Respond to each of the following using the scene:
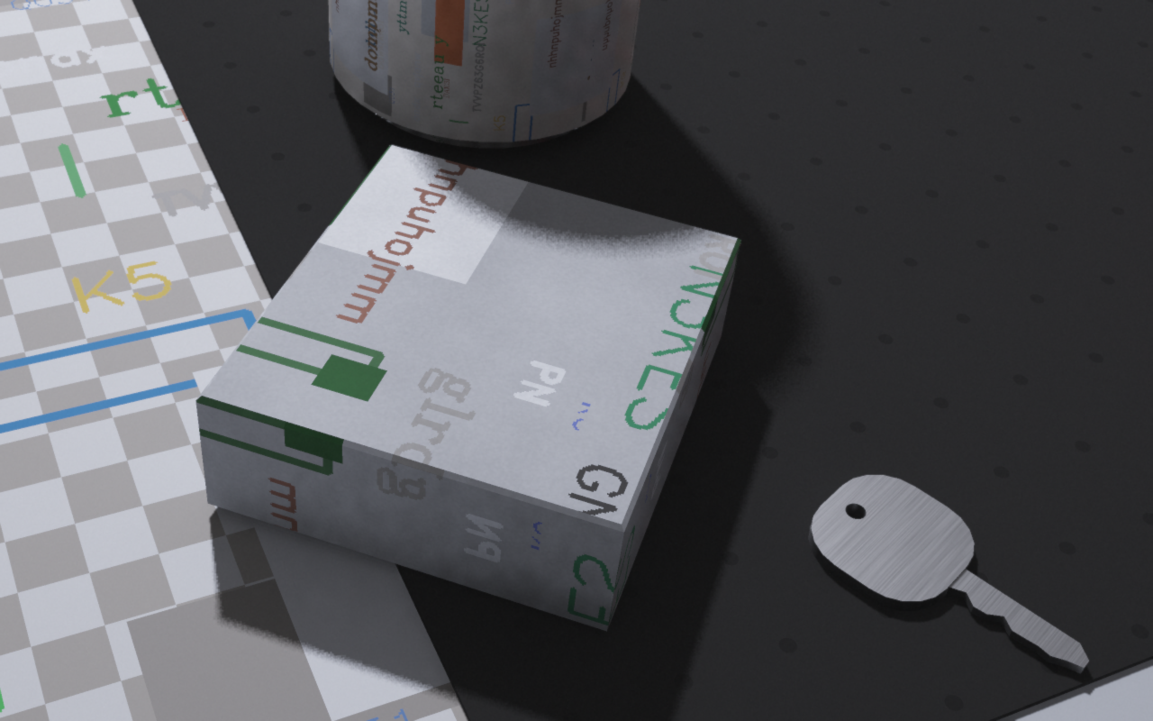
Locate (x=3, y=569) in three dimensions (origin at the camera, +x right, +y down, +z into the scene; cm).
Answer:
(-10.0, 3.7, 25.9)

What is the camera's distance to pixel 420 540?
0.26 metres

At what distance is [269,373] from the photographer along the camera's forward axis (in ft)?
0.85

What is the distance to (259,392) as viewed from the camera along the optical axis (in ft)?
0.84

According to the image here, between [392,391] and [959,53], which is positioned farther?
[959,53]

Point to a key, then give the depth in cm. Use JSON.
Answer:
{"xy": [920, 561], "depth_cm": 27.5}

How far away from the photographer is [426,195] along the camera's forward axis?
0.30 m

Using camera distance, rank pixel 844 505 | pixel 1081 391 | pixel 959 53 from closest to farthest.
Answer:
pixel 844 505 → pixel 1081 391 → pixel 959 53

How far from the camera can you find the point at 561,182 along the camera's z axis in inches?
14.02

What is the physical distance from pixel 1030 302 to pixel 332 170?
6.50 inches

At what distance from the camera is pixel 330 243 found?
287mm

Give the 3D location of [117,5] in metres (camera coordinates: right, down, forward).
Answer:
(-0.123, -0.095, 0.398)

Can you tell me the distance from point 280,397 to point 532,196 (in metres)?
0.08

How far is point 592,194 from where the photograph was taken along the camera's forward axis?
1.160ft

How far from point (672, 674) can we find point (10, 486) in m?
0.13

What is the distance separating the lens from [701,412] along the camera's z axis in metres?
0.30

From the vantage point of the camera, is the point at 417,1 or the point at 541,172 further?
the point at 541,172
